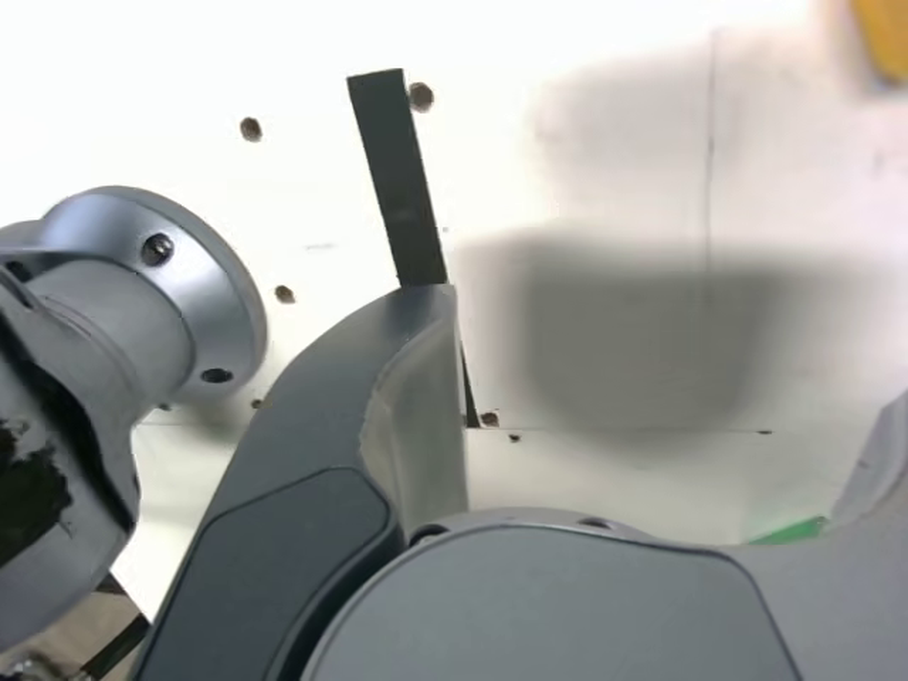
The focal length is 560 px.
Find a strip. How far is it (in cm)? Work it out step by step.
Position in the image: (399, 179)
Endpoints: (373, 185), (423, 174)
Size in the image = sqrt((423 - 373)^2 + (185 - 174)^2) = 51 px
True size ≈ 1.9 cm
Depth = focal length * true size / size in the image = 560 * 1.9 / 51 = 20.9 cm
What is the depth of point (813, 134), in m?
0.16
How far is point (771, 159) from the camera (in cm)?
16.7
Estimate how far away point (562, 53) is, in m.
0.16
